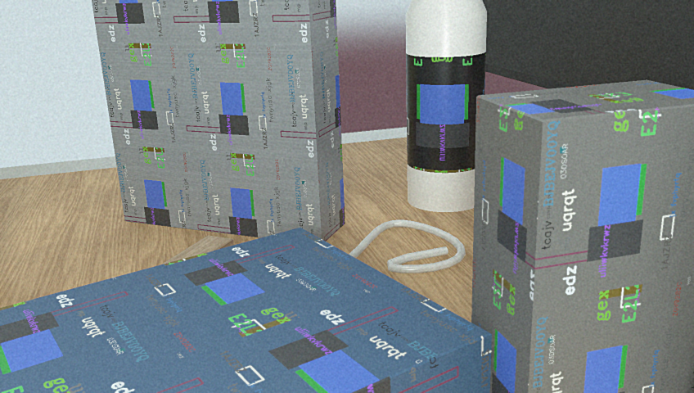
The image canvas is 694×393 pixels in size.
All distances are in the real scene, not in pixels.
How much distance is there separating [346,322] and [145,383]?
4.06 inches

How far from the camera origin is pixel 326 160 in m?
0.594

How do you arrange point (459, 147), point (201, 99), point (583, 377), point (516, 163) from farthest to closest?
1. point (459, 147)
2. point (201, 99)
3. point (583, 377)
4. point (516, 163)

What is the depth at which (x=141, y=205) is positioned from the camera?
0.665m

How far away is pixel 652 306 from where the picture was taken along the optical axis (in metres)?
0.317

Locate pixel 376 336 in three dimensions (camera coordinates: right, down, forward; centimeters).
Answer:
(1.5, 6.9, 34.1)

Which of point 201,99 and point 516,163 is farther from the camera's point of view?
point 201,99

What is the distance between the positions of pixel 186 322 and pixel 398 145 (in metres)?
0.599

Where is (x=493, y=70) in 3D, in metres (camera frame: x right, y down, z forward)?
(0.207, -0.178, 0.966)

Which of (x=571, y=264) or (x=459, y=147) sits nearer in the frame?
(x=571, y=264)

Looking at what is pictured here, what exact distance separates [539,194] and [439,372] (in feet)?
0.331

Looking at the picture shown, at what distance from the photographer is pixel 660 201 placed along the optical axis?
0.300m

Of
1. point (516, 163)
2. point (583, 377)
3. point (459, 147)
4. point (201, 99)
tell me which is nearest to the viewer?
point (516, 163)

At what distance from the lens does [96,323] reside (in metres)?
0.364

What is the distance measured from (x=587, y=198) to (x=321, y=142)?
1.052ft

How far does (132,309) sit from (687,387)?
29.1cm

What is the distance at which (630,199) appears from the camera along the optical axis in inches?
11.61

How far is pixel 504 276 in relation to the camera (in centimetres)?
32.2

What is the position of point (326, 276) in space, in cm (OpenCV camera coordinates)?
(-1.2, 4.8, 40.8)

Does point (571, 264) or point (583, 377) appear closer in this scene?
point (571, 264)

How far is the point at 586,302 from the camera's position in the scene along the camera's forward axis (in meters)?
0.306

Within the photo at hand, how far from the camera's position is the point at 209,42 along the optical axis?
0.581m

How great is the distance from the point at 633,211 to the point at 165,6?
0.435m
